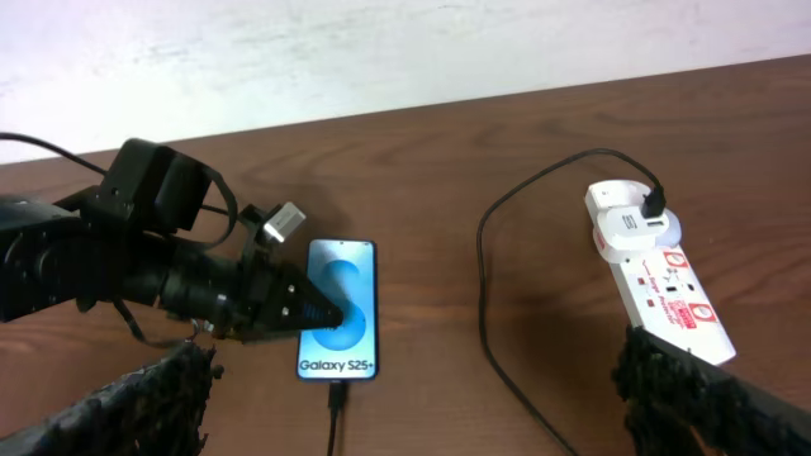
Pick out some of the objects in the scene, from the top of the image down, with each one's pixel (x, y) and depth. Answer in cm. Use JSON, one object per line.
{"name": "black charging cable", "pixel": [654, 203], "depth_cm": 37.4}
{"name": "white charger adapter", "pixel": [621, 232], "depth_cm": 38.1}
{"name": "white power strip", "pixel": [662, 293], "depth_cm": 37.1}
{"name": "black charging cable", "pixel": [337, 397], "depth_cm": 37.9}

